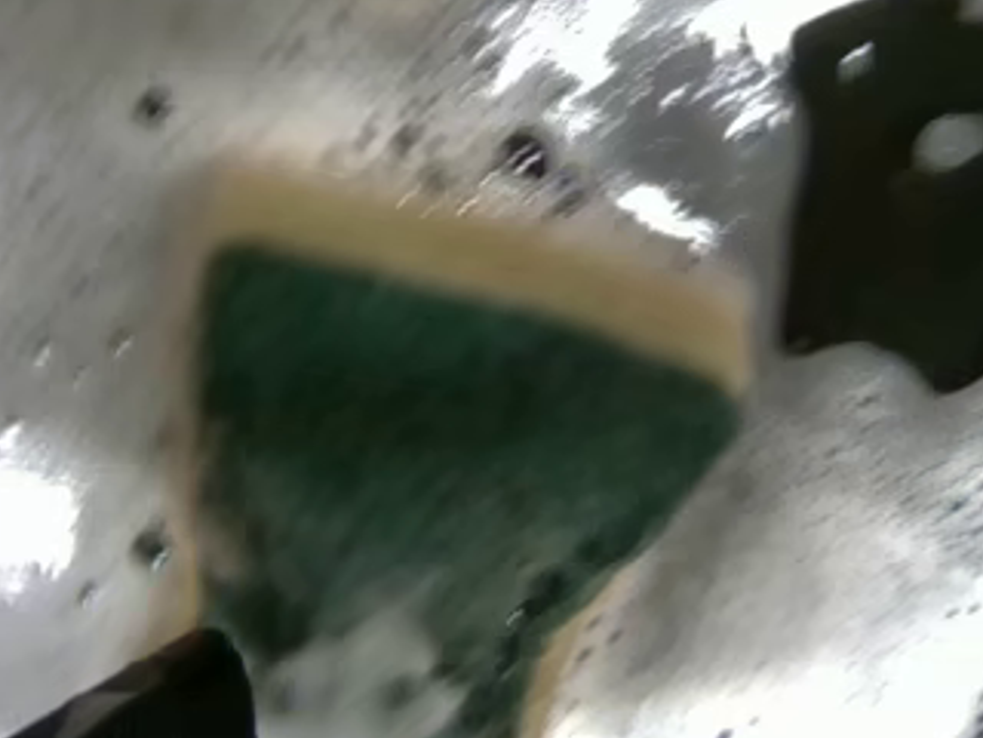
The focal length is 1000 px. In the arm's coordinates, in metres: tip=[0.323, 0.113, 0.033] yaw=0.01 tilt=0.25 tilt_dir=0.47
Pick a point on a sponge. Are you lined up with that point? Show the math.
Sponge: at (465, 376)
Spot straight below the gripper: (602, 593)
Gap right in the image ≈ -0.014 m
Gap up in the image ≈ 0.028 m
Image right, in the arm's axes = (cos(yaw), sin(yaw)) = (cos(0.01), sin(0.01)) = (1.000, 0.010)
Image up, in the arm's axes = (-sin(yaw), cos(yaw)) = (-0.010, 1.000)
Move = gap right × image right + gap up × image up = -0.014 × (1.000, 0.010) + 0.028 × (-0.010, 1.000) = (-0.014, 0.028) m
New position = tip + move = (0.323, 0.113) + (-0.014, 0.028) = (0.309, 0.141) m
Length of the move = √((-0.014)² + 0.028²) = 0.031 m
Lined up (within 0.02 m)? 0.031 ≥ 0.02, so no
